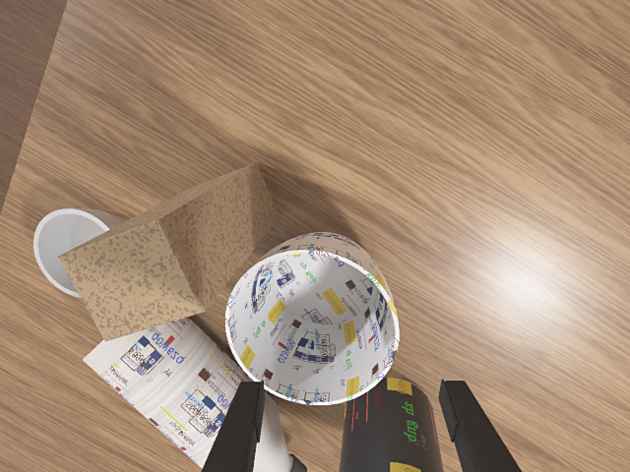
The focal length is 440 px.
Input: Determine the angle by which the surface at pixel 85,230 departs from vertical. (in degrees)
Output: 90
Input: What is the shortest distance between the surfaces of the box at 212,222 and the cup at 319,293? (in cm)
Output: 0.6
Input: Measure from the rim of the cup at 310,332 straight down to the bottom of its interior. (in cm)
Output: 6.9
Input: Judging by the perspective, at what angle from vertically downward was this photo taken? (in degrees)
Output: 20
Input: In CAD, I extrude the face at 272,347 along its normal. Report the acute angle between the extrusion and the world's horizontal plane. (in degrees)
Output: 9
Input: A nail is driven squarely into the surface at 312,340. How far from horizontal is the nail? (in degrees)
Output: 14
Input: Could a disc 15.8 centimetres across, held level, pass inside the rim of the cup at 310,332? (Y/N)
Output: N
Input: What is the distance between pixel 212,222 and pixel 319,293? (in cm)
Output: 12.9
